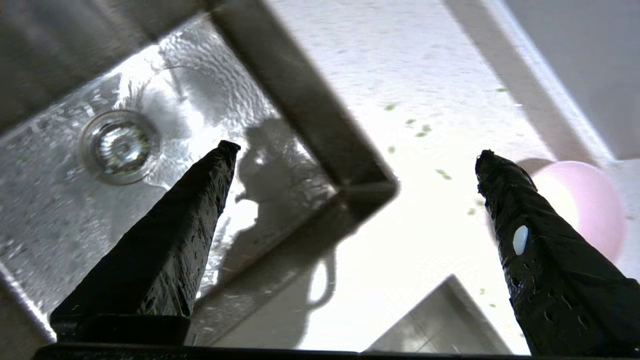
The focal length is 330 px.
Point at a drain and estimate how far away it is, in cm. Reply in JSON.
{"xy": [121, 139], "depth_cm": 50.3}
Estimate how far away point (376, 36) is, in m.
0.35
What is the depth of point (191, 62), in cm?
51.5
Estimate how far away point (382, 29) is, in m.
0.36
